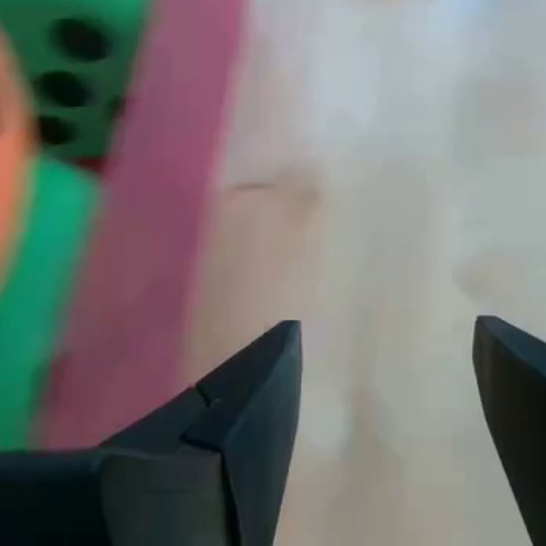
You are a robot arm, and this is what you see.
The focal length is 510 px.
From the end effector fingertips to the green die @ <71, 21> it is 12.7cm.
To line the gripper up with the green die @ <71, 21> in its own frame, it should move 8.8cm left and 6.9cm up.
